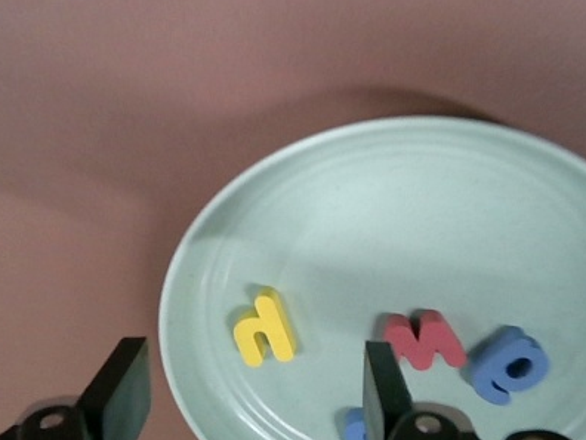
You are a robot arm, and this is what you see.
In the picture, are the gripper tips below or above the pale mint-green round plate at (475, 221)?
Below
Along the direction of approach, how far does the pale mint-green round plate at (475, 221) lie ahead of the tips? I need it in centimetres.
Approx. 6.2cm
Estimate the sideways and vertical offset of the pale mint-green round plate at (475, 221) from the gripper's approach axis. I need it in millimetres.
Right by 82mm / up by 36mm
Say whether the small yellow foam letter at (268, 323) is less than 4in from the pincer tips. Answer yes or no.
Yes
